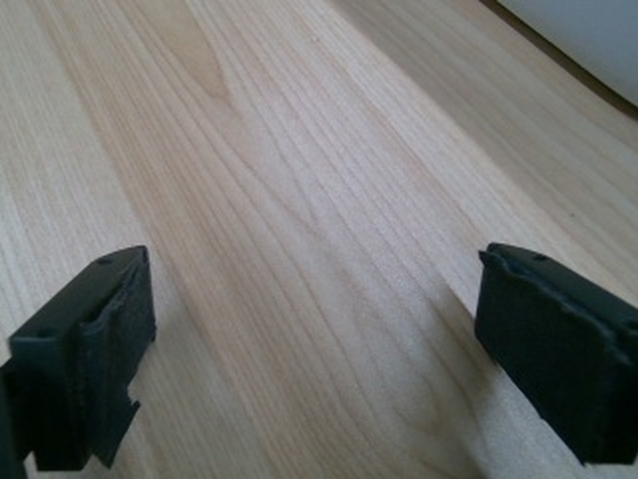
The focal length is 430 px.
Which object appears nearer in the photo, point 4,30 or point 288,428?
point 288,428

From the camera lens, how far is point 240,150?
0.403ft

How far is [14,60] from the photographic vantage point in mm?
132

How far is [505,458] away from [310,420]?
41 mm

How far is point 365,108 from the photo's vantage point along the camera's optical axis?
13.3 centimetres

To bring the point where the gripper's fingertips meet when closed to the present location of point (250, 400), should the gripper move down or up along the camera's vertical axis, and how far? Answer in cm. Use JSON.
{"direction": "down", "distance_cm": 2.9}

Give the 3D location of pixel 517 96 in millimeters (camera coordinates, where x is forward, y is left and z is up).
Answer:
(140, -61, 44)

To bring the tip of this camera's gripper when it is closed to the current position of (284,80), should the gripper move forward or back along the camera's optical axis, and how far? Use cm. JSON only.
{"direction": "forward", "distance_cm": 2.3}

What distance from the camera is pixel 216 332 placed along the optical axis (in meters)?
0.10

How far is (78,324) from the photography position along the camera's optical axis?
0.06m

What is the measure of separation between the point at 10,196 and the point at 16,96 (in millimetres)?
37

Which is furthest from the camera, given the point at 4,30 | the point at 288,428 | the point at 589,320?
the point at 4,30

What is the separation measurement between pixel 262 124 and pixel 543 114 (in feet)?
0.28

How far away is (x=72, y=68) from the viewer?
132 mm

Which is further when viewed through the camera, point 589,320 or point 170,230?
point 170,230

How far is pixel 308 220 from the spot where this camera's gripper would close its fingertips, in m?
0.01

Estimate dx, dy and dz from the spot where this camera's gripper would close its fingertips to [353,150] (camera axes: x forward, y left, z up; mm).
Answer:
(13, -12, 32)

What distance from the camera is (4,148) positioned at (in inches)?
4.59

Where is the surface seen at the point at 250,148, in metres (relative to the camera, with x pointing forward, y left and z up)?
(0.123, 0.020, 0.026)

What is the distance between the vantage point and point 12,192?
4.36 inches

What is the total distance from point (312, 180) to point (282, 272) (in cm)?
2.8

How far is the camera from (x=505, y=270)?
82mm

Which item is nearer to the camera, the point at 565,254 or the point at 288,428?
the point at 288,428

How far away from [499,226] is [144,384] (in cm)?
9.7

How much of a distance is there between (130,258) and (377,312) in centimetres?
5.8

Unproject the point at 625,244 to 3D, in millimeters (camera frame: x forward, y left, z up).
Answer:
(120, -79, -1)

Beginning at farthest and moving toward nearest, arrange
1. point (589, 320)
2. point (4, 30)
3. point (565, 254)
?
point (4, 30)
point (565, 254)
point (589, 320)
